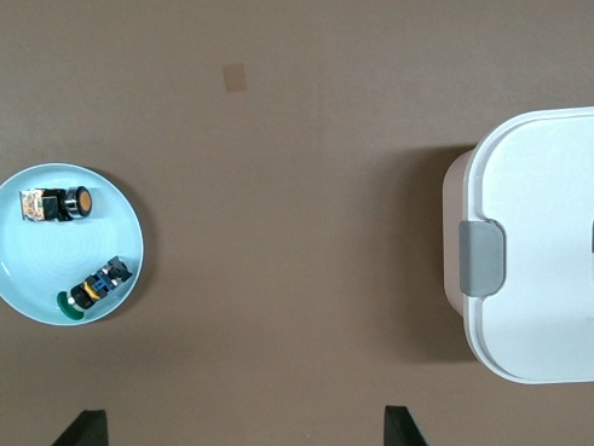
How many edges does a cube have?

Twelve edges

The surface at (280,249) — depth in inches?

approximately 21.4 in

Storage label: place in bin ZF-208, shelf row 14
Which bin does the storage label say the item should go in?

It should go in bin ZF-208.

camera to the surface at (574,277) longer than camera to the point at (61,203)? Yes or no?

no

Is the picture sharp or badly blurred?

Fairly sharp

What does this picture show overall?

Seen from above, a light blue plate holding two small toy-like objects sits on a brown surface, across from a white lidded container with a grey latch.

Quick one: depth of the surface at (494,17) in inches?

approximately 20.9 in

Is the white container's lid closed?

Yes, the lid is closed.

